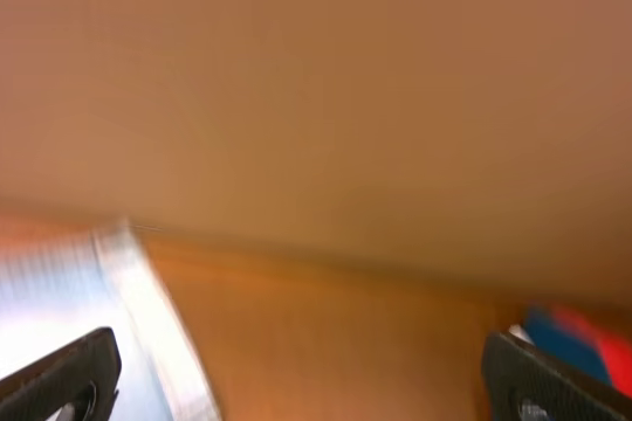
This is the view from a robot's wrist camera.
Operator: How far to the left or right of where the gripper is pointing is the shorts at (19, 291)?
Robot: Left: 23.9 centimetres
Operator: Along the approach vector, what's the offset from the TCP to the shorts at (19, 291)?
Robot: 17.9 centimetres
